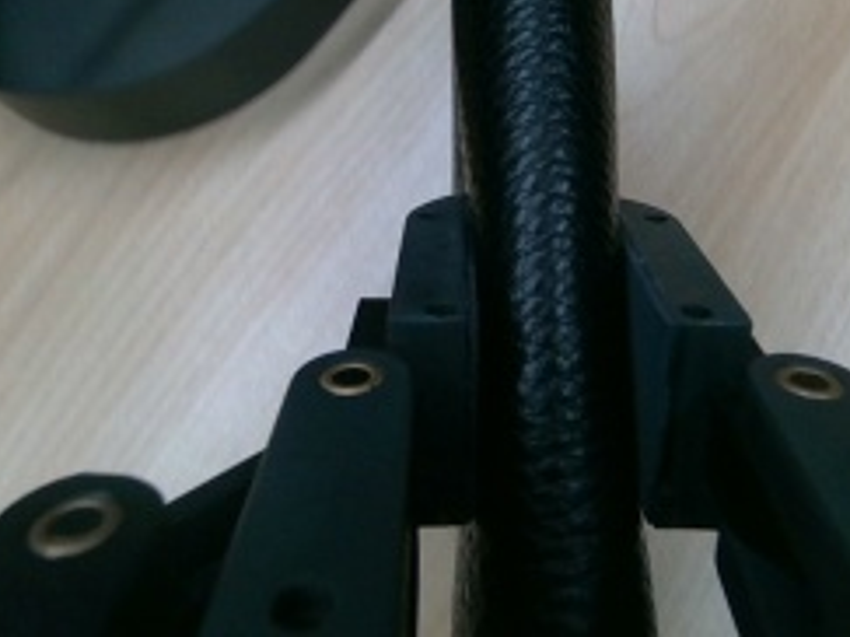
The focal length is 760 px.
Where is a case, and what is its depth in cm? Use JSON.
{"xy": [529, 8], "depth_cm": 9.8}
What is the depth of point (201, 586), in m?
0.06
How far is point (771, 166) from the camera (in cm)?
20.4
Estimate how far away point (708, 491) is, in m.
0.08
